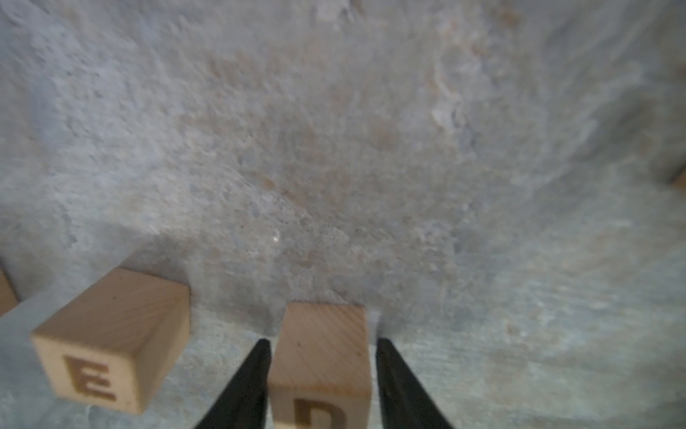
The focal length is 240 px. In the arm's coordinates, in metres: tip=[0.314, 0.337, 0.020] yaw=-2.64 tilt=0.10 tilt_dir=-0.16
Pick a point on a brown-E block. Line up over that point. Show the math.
Brown-E block: pixel (110, 343)
Spot straight below the gripper: (331, 351)
Gap right in the image ≈ -0.065 m
Gap up in the image ≈ 0.022 m
Image right, in the arm's axes = (cos(yaw), sin(yaw)) = (cos(-2.64), sin(-2.64)) = (-0.877, -0.481)
Image up, in the arm's axes = (-sin(yaw), cos(yaw)) = (0.481, -0.877)
Move = gap right · image right + gap up · image up = -0.065 · (-0.877, -0.481) + 0.022 · (0.481, -0.877) = (0.068, 0.012) m
New position = tip + move = (0.314, 0.337) + (0.068, 0.012) = (0.382, 0.349) m
Length of the move = √(0.068² + 0.012²) = 0.069 m
Lined up to begin with (within 0.02 m)? 0.069 ≥ 0.02, so no
